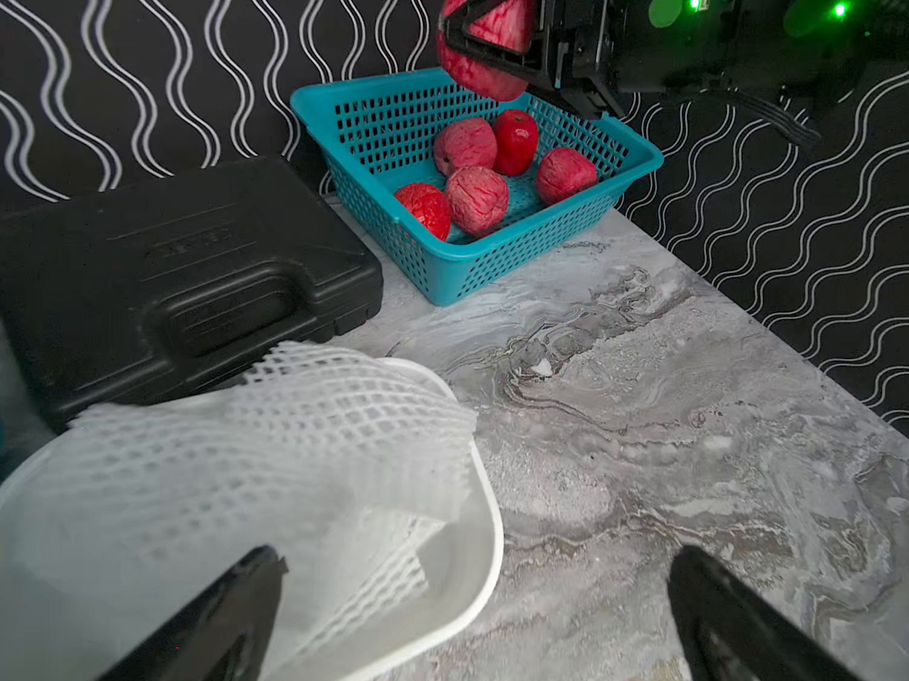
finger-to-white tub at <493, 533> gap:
6 inches
